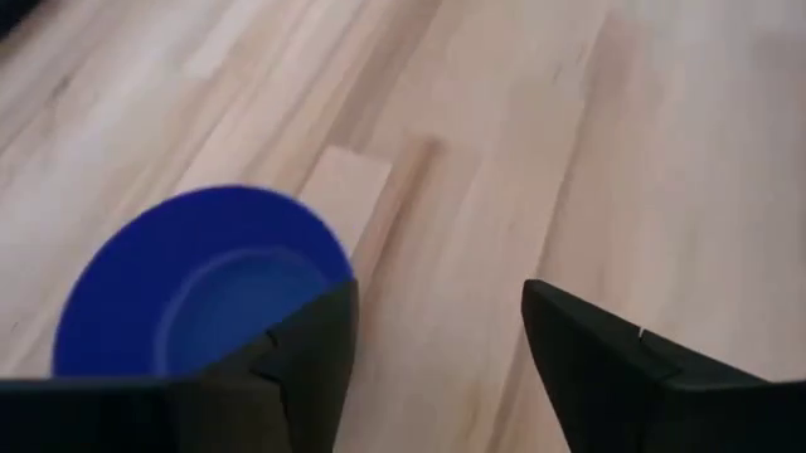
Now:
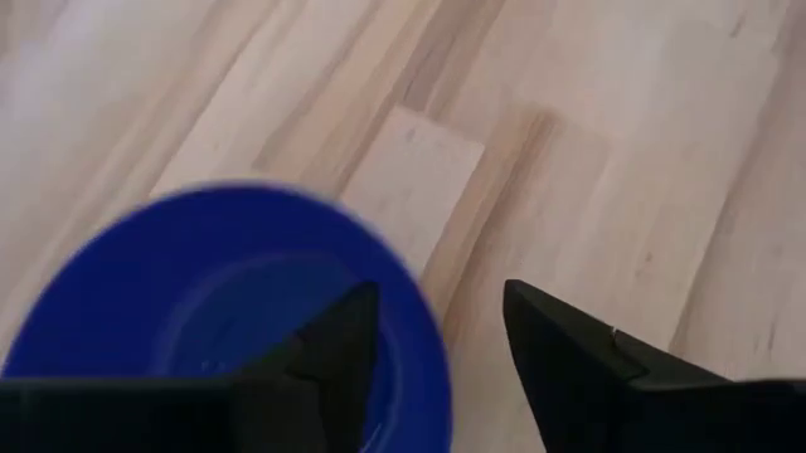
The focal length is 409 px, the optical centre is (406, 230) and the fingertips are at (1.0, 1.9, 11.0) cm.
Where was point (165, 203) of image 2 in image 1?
[174, 202]
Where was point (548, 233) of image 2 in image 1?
[440, 220]
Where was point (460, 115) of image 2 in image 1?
[374, 146]
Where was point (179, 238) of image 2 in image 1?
[180, 227]
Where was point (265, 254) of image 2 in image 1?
[240, 245]
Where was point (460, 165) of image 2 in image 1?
[375, 180]
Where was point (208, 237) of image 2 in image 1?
[200, 227]
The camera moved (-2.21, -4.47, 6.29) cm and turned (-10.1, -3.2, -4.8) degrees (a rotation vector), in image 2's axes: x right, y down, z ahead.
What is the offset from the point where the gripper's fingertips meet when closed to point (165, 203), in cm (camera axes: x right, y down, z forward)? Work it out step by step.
Same point in image 1: (174, 202)
Lens distortion: small
Without the rotation = (174, 202) rotated by (10.1, 3.2, 4.8) degrees = (203, 111)
Disparity in y = 111 − 203 = -92 px
Pixels from centre = 111 − 230 = -119 px
Depth = (focal length × move down − pixels from centre × move ahead) / disparity = (409 × (-4.47) − (-119) × 6.29) / (-92) = (-1828.23 − (-748.51)) / (-92) = -1079.72 / (-92) = 11.7 cm
Right of the camera = (x − centre x) × depth / focal length = (165 − 406) × 11.7 / 409 = -6.9 cm
Down from the camera = (y − centre y) × depth / focal length = (203 − 230) × 11.7 / 409 = -0.8 cm
Offset = (right, down, depth) − fingertips = (-6.9, -0.8, 11.7) − (1.0, 1.9, 11.0) = (-7.9, -2.7, 0.7) cm
Would closing now pinch that exact spot? no
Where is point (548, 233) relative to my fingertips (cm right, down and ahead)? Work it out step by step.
Same point in image 1: (440, 220)
Lens distortion: small
Without the rotation = (440, 220) rotated by (10.1, 3.2, 4.8) degrees = (468, 151)
Disparity in y = 151 − 233 = -82 px
Pixels from centre = 151 − 230 = -79 px
Depth = (focal length × move down − pixels from centre × move ahead) / disparity = (409 × (-4.47) − (-79) × 6.29) / (-82) = (-1828.23 − (-496.91)) / (-82) = -1331.32 / (-82) = 16.2 cm
Right of the camera = (x − centre x) × depth / focal length = (548 − 406) × 16.2 / 409 = 5.6 cm
Down from the camera = (y − centre y) × depth / focal length = (233 − 230) × 16.2 / 409 = 0.1 cm
Offset = (right, down, depth) − fingertips = (5.6, 0.1, 16.2) − (1.0, 1.9, 11.0) = (4.6, -1.8, 5.2) cm
Would closing now pinch that exact spot? no
